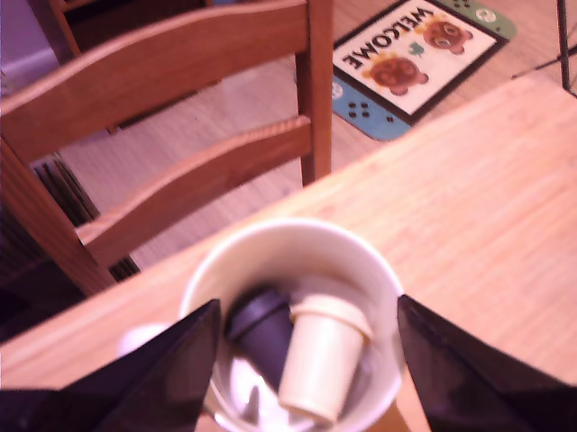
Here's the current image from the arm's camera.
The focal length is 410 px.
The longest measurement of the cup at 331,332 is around 4.5 centimetres.
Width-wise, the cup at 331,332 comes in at 2.6 centimetres.
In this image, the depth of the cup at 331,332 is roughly 15.7 centimetres.
